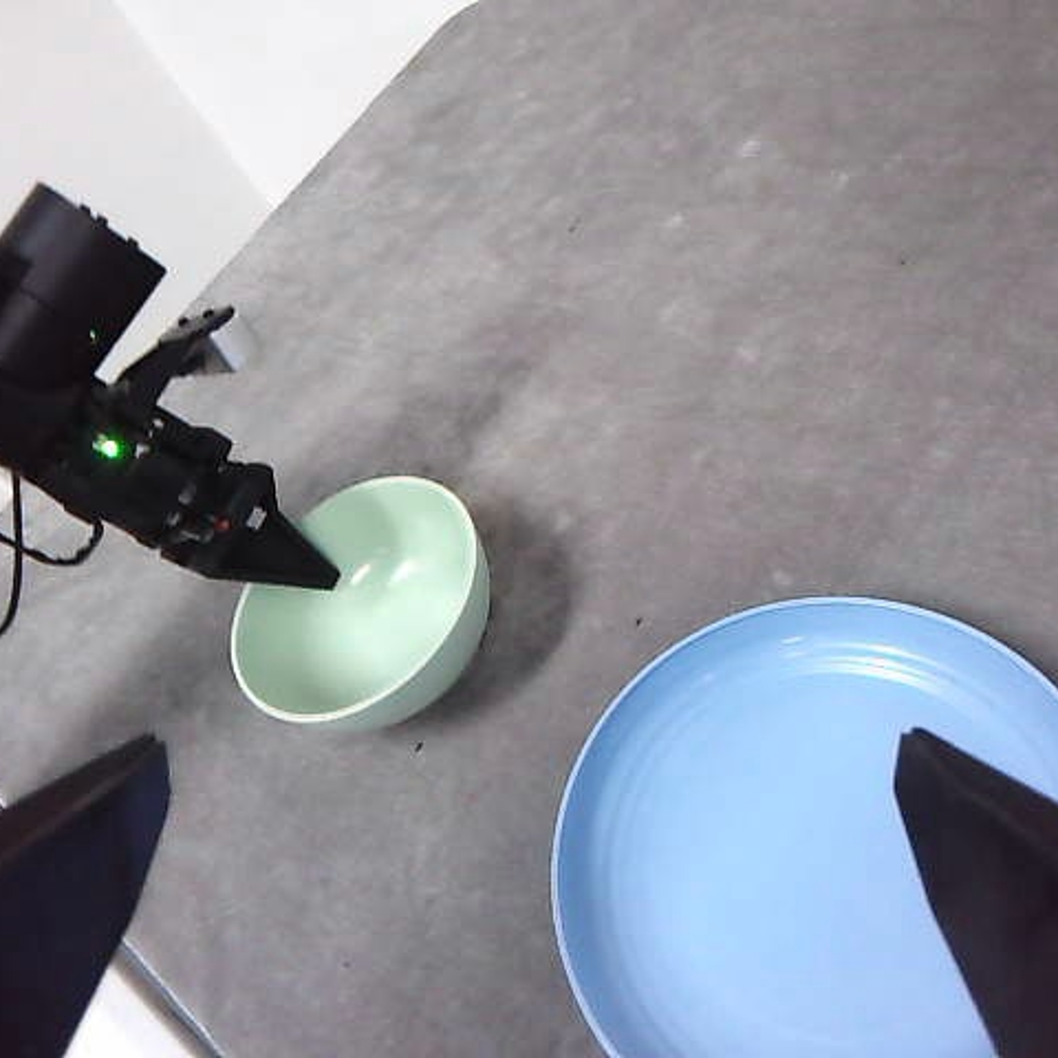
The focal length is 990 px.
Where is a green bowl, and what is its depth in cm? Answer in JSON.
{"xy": [353, 655], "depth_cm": 51.2}
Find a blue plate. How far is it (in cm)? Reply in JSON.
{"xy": [741, 913], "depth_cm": 36.7}
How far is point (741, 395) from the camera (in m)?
0.52
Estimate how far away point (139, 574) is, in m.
0.65
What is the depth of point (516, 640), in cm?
48.7
